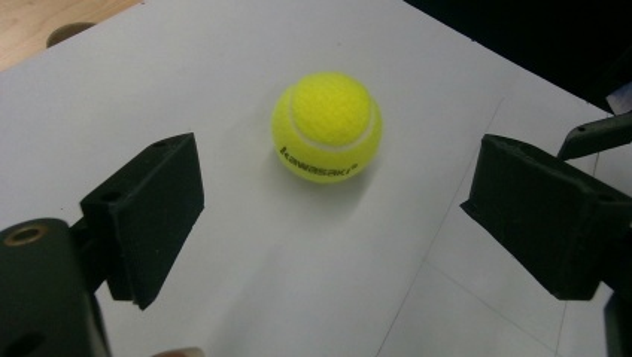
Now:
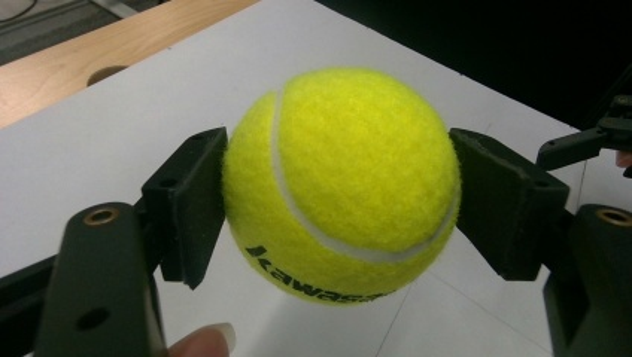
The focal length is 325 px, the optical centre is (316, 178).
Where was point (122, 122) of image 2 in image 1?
[89, 94]
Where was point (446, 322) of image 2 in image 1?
[448, 321]
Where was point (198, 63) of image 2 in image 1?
[177, 22]
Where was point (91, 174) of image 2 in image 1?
[54, 157]
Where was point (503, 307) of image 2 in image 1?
[508, 304]
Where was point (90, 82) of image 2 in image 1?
[50, 42]
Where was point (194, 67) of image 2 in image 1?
[172, 27]
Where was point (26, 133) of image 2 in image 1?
out of view
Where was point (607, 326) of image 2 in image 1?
on the gripper
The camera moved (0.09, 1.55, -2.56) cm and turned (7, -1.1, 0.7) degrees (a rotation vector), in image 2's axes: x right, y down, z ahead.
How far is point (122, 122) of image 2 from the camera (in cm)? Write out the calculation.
Same point in image 1: (89, 94)
Lens distortion: small
Corrected for the turn = (89, 94) rotated by (-7, 1.1, -0.7) degrees = (102, 139)
Parallax in x = 102 - 122 = -20 px
Pixels from centre = 102 - 316 = -214 px
Depth = (focal length · move right - pixels from centre · move ahead) / parallax = (325 · 0.09 - (-214) · (-2.56)) / (-20) = (29.25 - 547.84) / (-20) = -518.59 / (-20) = 25.9 cm
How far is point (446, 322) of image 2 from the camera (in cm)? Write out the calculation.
Same point in image 1: (448, 321)
Lens distortion: small
Corrected for the turn = (448, 321) rotated by (-7, 1.1, -0.7) degrees = (466, 371)
Parallax in y = 371 - 322 = 49 px
Pixels from centre = 371 - 178 = 193 px
Depth = (focal length · move down - pixels from centre · move ahead) / parallax = (325 · 1.55 - 193 · (-2.56)) / 49 = (503.75 - (-494.08)) / 49 = 997.83 / 49 = 20.4 cm
